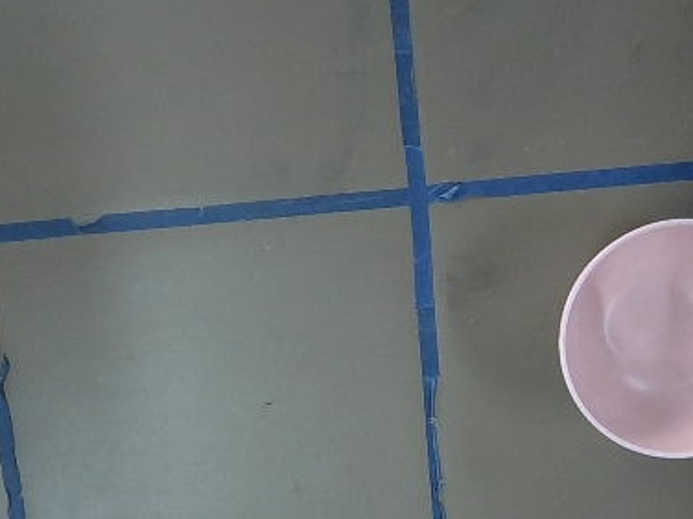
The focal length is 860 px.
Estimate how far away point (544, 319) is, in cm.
47.7
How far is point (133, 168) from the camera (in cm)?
46.3
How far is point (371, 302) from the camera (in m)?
0.474
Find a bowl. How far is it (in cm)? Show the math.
Location: (681, 326)
Edge pixels: (680, 219), (680, 457)
Span in pixels = 457 - 219 = 238 px
Real span: about 12.0 cm
Distance from the camera = focal length * real span / span in pixels = 860 * 12.0 / 238 = 43.4 cm
